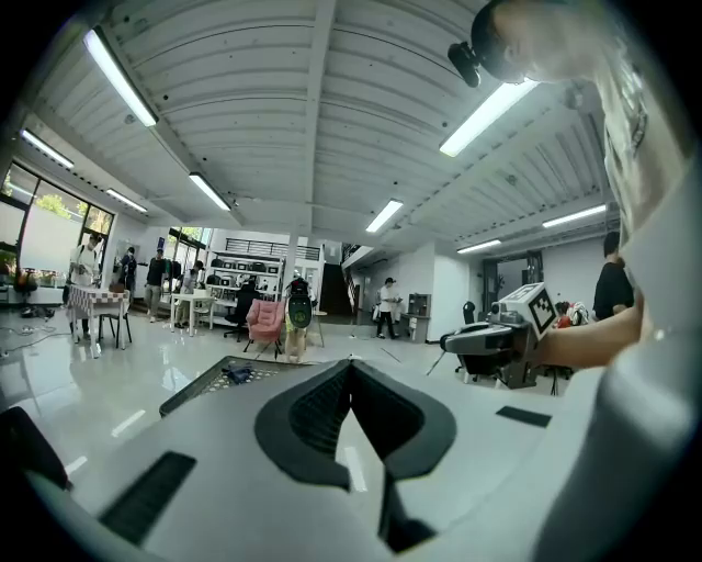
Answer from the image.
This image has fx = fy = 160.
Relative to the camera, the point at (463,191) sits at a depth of 2.013 m.
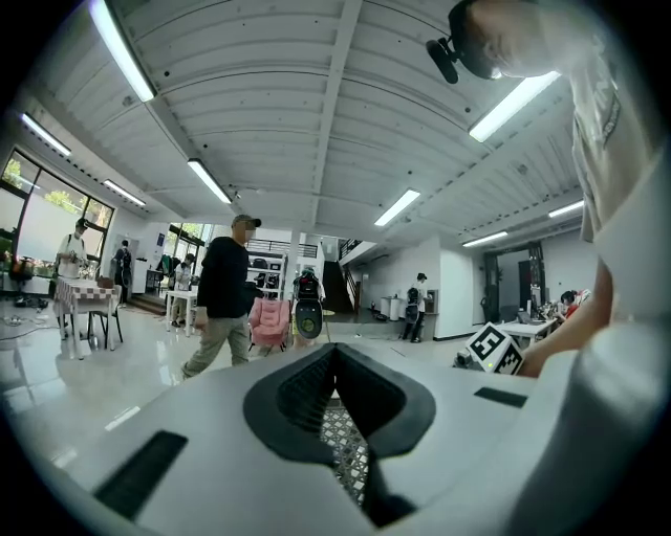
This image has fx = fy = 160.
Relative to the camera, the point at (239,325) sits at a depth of 1.166 m.
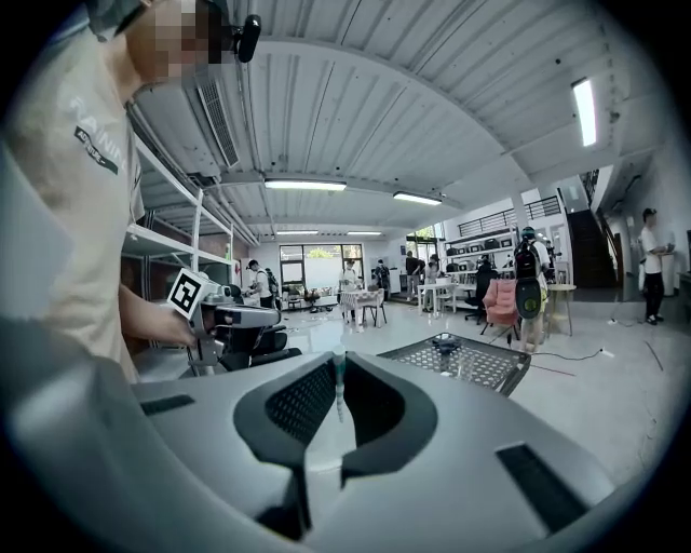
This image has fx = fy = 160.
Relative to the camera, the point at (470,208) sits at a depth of 3.772 m.
